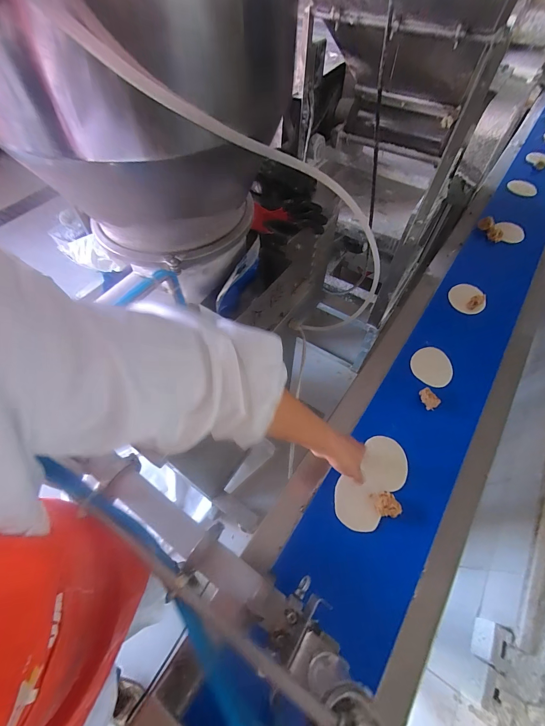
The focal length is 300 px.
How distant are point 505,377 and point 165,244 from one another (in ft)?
2.388

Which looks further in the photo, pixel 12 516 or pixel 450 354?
pixel 450 354

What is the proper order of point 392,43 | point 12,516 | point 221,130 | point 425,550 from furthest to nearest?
point 392,43 > point 425,550 > point 221,130 > point 12,516

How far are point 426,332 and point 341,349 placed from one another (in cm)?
95.5

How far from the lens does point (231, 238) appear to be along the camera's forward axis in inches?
19.27

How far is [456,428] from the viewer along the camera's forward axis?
1.979ft

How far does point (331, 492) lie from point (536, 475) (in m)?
0.906

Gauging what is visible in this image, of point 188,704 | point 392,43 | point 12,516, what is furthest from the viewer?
point 392,43

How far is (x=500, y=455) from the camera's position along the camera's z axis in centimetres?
123.7

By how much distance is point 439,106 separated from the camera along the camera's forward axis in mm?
785

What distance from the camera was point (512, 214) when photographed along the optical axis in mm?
938

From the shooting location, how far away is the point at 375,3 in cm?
54.3

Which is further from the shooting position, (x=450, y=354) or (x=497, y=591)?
(x=497, y=591)

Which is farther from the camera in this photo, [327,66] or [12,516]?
[327,66]

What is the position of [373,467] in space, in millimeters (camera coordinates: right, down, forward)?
(186, 193, 551)

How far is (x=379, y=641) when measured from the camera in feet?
1.370

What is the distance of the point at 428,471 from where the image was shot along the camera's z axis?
56.7cm

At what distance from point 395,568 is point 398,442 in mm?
217

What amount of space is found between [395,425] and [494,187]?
0.951m

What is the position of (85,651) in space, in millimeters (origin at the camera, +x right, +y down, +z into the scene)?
(-256, 396, 412)

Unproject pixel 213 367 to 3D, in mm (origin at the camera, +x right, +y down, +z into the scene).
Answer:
(-55, 4, 280)

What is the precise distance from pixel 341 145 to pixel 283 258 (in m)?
0.663

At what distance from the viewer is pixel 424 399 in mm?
614
